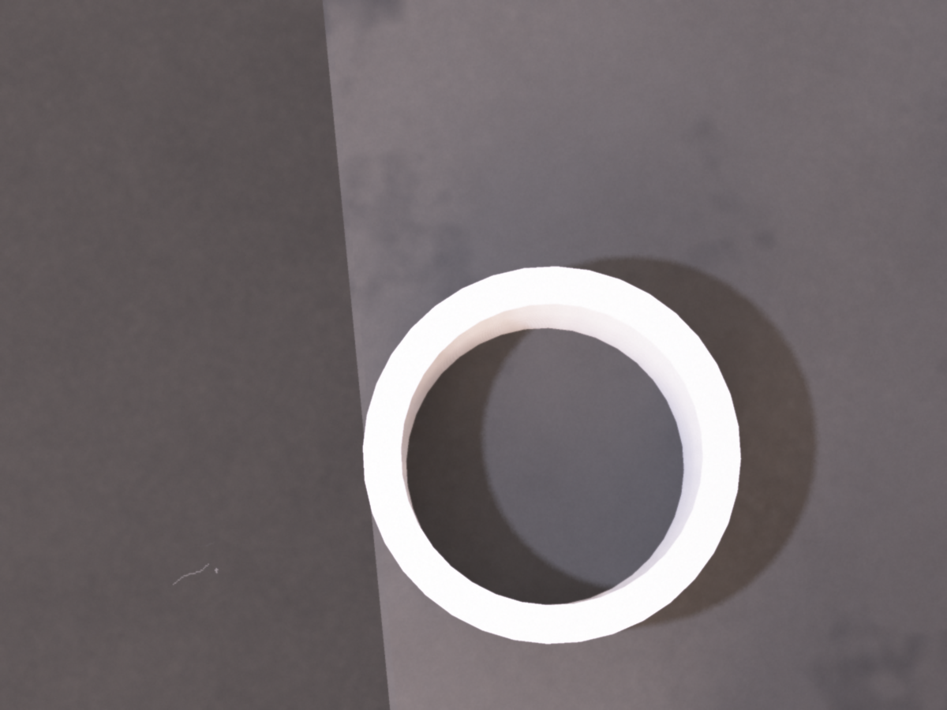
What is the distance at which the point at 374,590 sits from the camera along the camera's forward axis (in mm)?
1188

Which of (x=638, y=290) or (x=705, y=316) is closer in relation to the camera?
(x=638, y=290)

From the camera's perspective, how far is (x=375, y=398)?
0.528 m

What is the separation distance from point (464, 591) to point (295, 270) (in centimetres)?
70.3

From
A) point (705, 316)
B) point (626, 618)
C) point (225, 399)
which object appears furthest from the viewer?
point (225, 399)

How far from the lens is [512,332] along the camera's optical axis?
0.578 metres

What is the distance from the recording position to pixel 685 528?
0.524 meters

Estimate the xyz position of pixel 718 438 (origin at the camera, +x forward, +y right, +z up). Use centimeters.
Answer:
(52.7, 6.1, -2.1)

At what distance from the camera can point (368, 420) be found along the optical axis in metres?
0.527

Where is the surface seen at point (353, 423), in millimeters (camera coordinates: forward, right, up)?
(1199, -69, -39)

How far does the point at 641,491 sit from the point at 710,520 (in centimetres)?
5.1

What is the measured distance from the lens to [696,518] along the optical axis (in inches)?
20.65

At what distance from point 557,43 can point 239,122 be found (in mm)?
653

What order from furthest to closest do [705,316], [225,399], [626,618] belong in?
1. [225,399]
2. [705,316]
3. [626,618]

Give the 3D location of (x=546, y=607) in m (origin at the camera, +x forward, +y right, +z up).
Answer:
(0.522, 0.018, -0.063)

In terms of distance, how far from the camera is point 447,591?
522mm

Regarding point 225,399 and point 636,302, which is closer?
point 636,302

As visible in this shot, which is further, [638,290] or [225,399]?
[225,399]

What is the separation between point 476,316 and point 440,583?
6.8cm

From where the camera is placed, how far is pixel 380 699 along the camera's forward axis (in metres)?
1.181

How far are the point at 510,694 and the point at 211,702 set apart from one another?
0.642m

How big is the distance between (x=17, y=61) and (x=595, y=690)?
2.518 ft

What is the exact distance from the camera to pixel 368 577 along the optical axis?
1.189 metres
